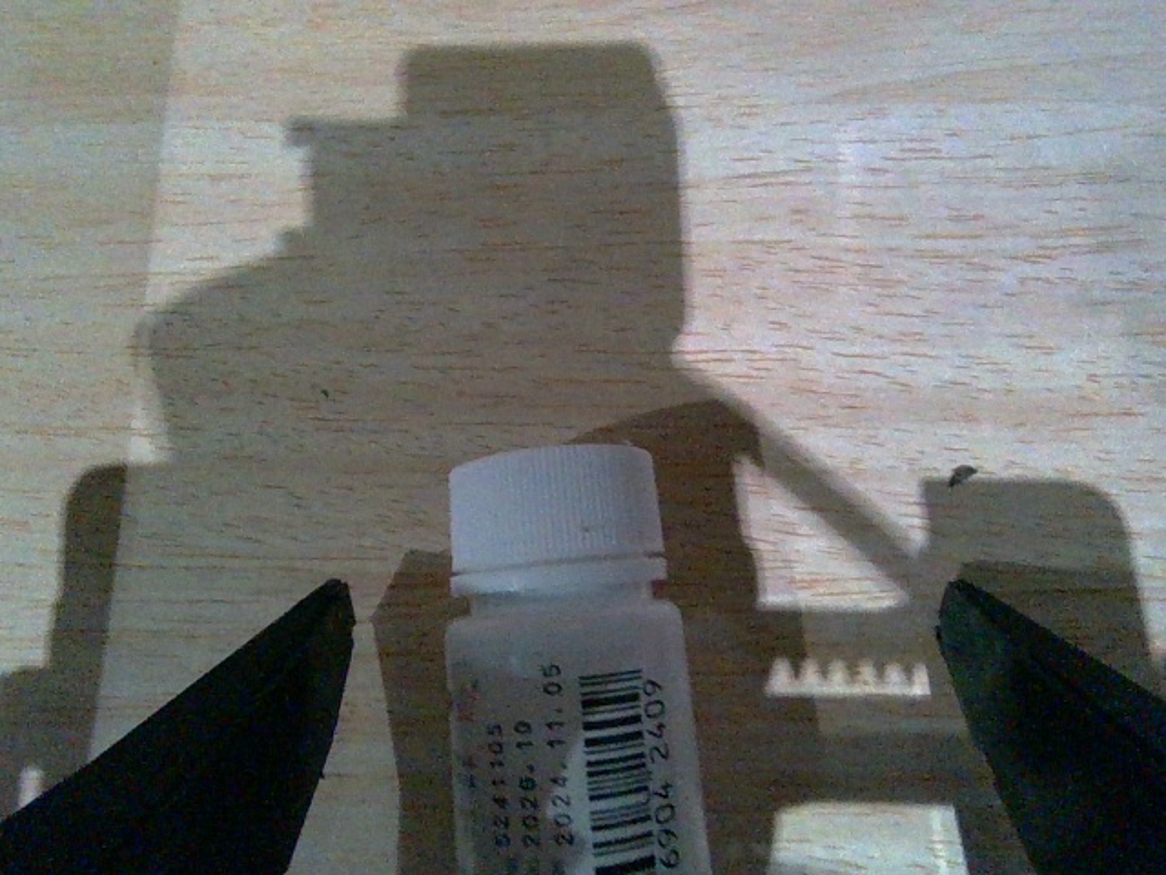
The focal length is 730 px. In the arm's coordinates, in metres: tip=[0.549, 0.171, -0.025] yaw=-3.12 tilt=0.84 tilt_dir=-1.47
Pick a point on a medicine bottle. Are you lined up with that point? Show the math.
Medicine bottle: at (576, 775)
Going straight down, the gripper lands at: (640, 608)
Gap right in the picture ≈ -0.006 m
Gap up in the picture ≈ -0.020 m
Picture right, in the arm's axes = (cos(yaw), sin(yaw)) = (cos(-3.12), sin(-3.12)) = (-1.000, -0.022)
Picture up, in the arm's axes = (-sin(yaw), cos(yaw)) = (0.022, -1.000)
Move = gap right × picture right + gap up × picture up = -0.006 × (-1.000, -0.022) + (-0.020) × (0.022, -1.000) = (0.006, 0.020) m
New position = tip + move = (0.549, 0.171) + (0.006, 0.020) = (0.555, 0.191) m
Distance to move = √(0.006² + 0.020²) = 0.021 m
Lined up (within 0.02 m)? 0.021 ≥ 0.02, so no
